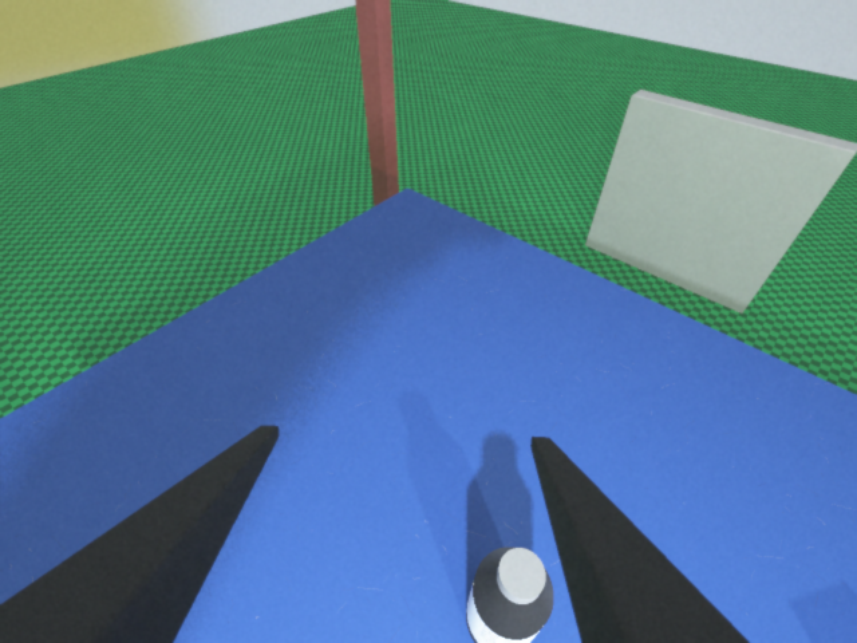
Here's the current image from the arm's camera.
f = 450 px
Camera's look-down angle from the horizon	46 degrees
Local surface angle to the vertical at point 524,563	90 degrees
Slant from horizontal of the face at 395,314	0 degrees
